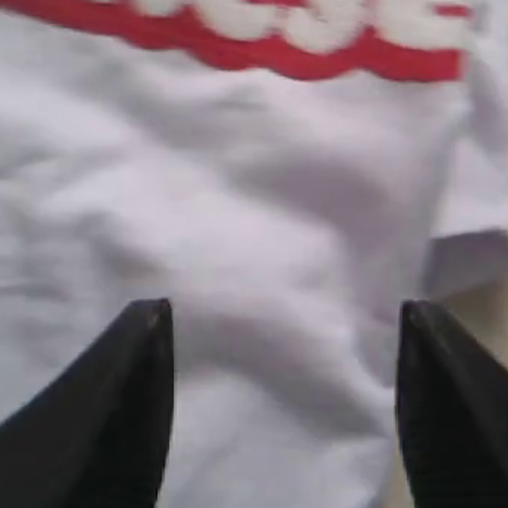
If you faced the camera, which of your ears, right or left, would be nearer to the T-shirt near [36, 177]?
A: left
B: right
B
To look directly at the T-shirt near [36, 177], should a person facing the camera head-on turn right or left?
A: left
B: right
B
